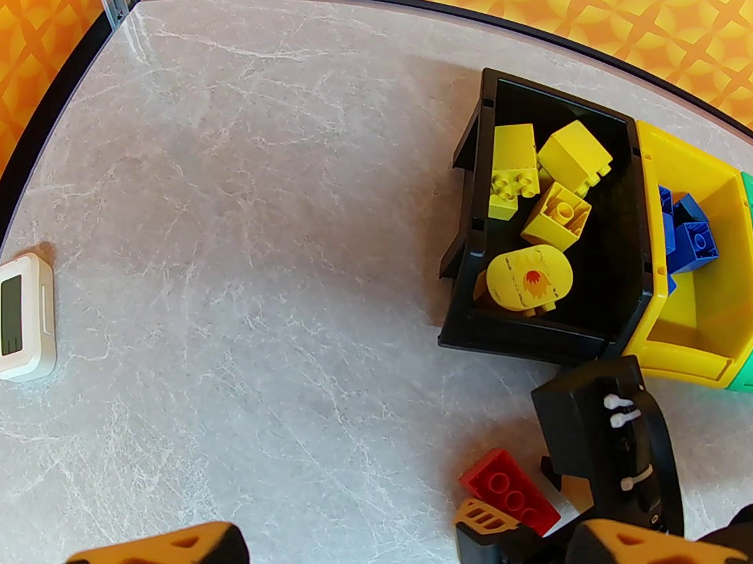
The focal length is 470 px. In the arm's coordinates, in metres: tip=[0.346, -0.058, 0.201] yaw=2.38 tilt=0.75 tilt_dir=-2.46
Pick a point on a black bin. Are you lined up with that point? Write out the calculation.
Black bin: at (595, 320)
Going straight down, the gripper lands at: (334, 468)
Error right in the picture ≈ 0.173 m
Error up in the picture ≈ 0.093 m
Picture right, in the arm's axes = (cos(yaw), sin(yaw)) = (cos(2.38), sin(2.38)) = (-0.724, 0.690)
Picture up, in the arm's axes = (-sin(yaw), cos(yaw)) = (-0.690, -0.724)
Move = error right · picture right + error up · picture up = 0.173 · (-0.724, 0.690) + 0.093 · (-0.690, -0.724) = (-0.189, 0.052) m
Target = tip + move = (0.346, -0.058) + (-0.189, 0.052) = (0.157, -0.006) m
Length of the move = √((-0.189)² + 0.052²) = 0.196 m
Lined up (within 0.02 m)? 0.196 ≥ 0.02, so no
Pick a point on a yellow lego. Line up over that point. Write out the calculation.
Yellow lego: at (557, 218)
Going straight down, the gripper lands at: (334, 468)
Error right in the picture ≈ 0.142 m
Error up in the picture ≈ 0.159 m
Picture right, in the arm's axes = (cos(yaw), sin(yaw)) = (cos(2.38), sin(2.38)) = (-0.724, 0.690)
Picture up, in the arm's axes = (-sin(yaw), cos(yaw)) = (-0.690, -0.724)
Move = error right · picture right + error up · picture up = 0.142 · (-0.724, 0.690) + 0.159 · (-0.690, -0.724) = (-0.213, -0.017) m
Target = tip + move = (0.346, -0.058) + (-0.213, -0.017) = (0.133, -0.075) m
Length of the move = √((-0.213)² + (-0.017)²) = 0.214 m
Lined up to begin with (within 0.02 m)? 0.214 ≥ 0.02, so no
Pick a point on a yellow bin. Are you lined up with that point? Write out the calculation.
Yellow bin: at (696, 334)
Going straight down, the gripper lands at: (334, 468)
Error right in the picture ≈ 0.293 m
Error up in the picture ≈ 0.086 m
Picture right, in the arm's axes = (cos(yaw), sin(yaw)) = (cos(2.38), sin(2.38)) = (-0.724, 0.690)
Picture up, in the arm's axes = (-sin(yaw), cos(yaw)) = (-0.690, -0.724)
Move = error right · picture right + error up · picture up = 0.293 · (-0.724, 0.690) + 0.086 · (-0.690, -0.724) = (-0.271, 0.140) m
Target = tip + move = (0.346, -0.058) + (-0.271, 0.140) = (0.075, 0.082) m
Length of the move = √((-0.271)² + 0.140²) = 0.305 m
Lined up (within 0.02 m)? 0.305 ≥ 0.02, so no
